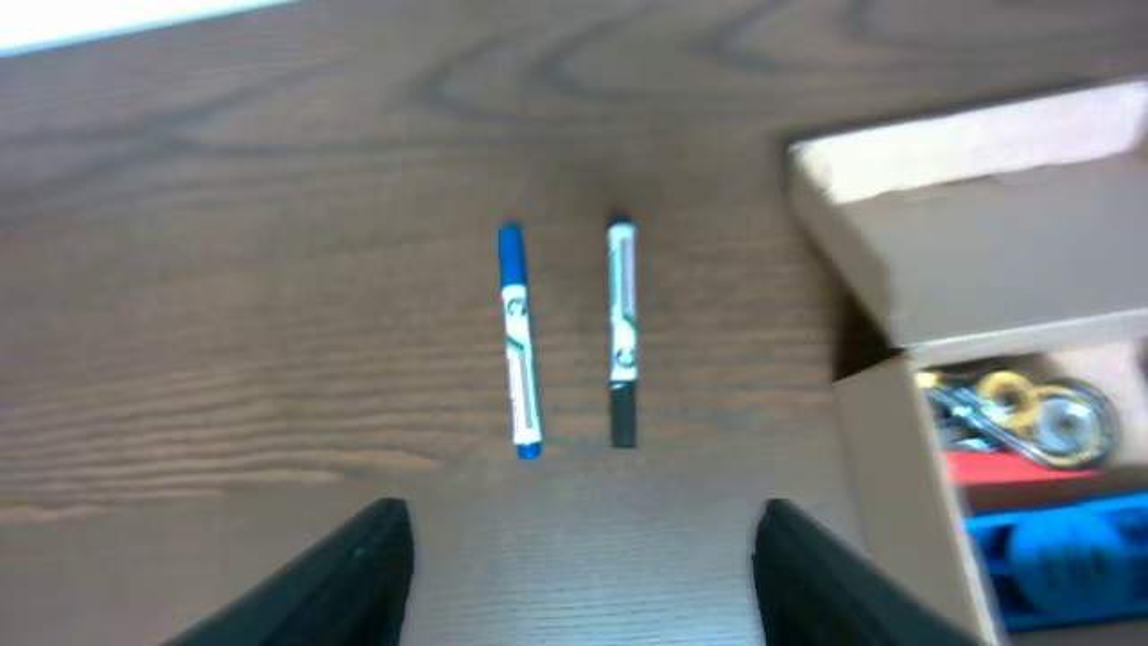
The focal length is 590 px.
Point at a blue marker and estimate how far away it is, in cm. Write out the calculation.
Pixel: (512, 250)
Endpoints: (509, 224), (529, 459)
Span in the image = √((529 − 509)² + (459 − 224)²) = 236 px
Real span ≈ 14.3 cm
Distance from the camera = focal length × real span ÷ span in the image = 590 × 14.3 ÷ 236 = 35.8 cm
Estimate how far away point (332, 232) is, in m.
0.38
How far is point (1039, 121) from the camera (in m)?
0.32
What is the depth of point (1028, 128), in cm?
32.4
